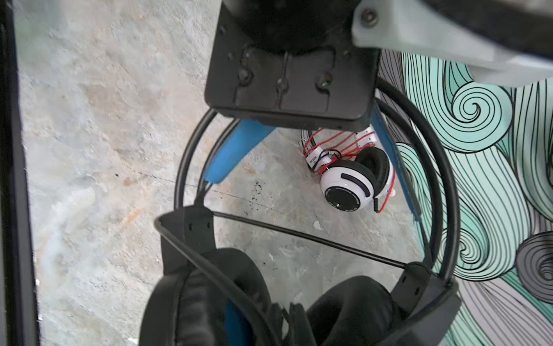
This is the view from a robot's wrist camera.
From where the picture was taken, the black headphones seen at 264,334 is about 8.1cm away.
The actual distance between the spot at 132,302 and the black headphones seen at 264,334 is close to 32.5cm.
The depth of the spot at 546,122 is 46.6cm.
